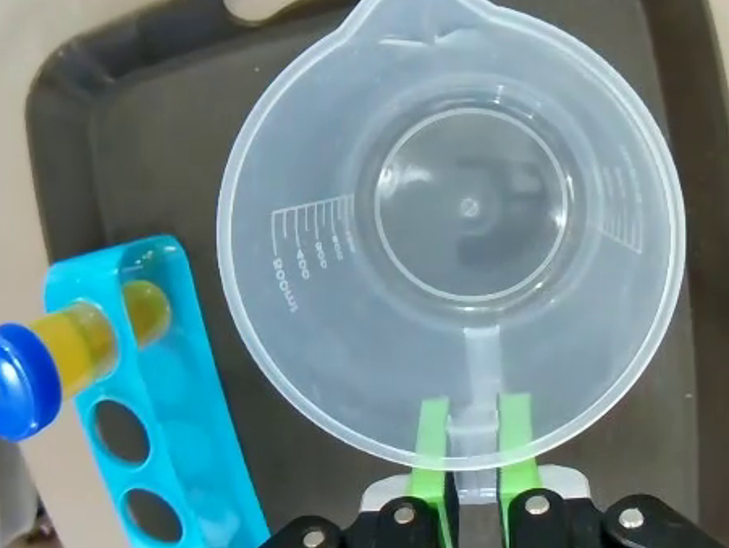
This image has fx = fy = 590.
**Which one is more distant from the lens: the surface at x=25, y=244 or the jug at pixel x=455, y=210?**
The surface at x=25, y=244.

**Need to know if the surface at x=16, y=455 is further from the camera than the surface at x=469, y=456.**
Yes.

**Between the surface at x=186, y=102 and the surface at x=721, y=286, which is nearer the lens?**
The surface at x=721, y=286.

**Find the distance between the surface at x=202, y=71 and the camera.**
9.4 in.

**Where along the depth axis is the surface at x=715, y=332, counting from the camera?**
8.4 in.

